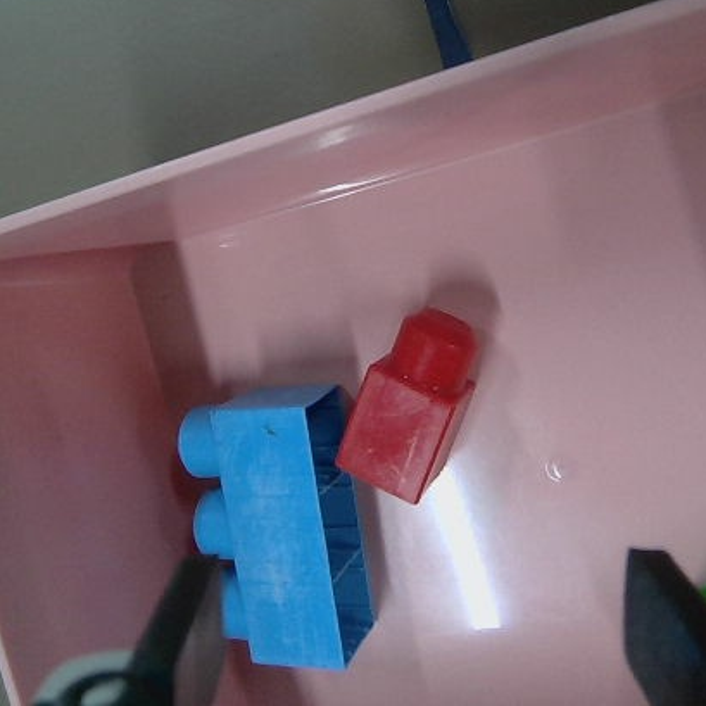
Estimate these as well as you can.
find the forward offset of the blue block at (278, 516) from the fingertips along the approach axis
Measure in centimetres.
About 12.3 centimetres, forward only.

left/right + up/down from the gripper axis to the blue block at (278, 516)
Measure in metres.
You'd move 0.041 metres to the left and 0.037 metres down.

